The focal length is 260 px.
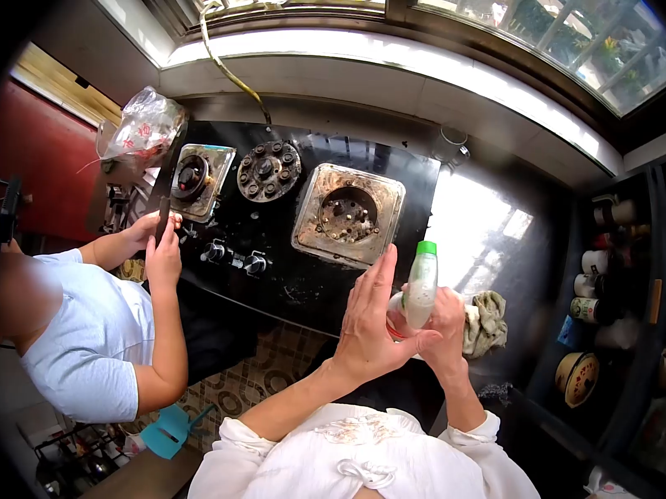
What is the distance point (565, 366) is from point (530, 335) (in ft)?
0.579

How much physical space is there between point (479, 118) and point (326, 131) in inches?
16.39

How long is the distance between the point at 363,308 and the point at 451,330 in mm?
120

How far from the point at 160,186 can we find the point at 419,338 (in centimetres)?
73.6

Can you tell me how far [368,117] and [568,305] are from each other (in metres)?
0.762

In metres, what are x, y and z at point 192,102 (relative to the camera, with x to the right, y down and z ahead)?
(-0.546, -0.566, 0.753)

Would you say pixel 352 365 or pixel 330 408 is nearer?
pixel 352 365

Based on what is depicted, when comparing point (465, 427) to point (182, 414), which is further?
point (182, 414)

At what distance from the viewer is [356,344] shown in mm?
260

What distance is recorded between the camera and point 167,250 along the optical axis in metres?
0.414

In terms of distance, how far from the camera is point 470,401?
0.929ft

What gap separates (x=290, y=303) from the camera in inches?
20.53

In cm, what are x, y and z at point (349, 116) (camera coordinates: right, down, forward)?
(4.2, -38.7, 67.5)

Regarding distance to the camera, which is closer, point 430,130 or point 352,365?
point 352,365

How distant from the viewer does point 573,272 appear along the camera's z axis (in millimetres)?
454

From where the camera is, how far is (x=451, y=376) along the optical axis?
0.285 metres

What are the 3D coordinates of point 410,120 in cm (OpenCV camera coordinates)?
(20.4, -35.5, 61.4)

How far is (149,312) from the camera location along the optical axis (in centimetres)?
45.2

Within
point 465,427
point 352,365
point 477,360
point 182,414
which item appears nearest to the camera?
point 352,365

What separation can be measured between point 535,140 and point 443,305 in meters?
0.510

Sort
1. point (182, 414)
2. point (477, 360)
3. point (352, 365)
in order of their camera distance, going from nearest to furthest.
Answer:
1. point (352, 365)
2. point (477, 360)
3. point (182, 414)

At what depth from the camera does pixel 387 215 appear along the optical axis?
0.517 meters

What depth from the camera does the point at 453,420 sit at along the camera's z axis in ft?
0.985
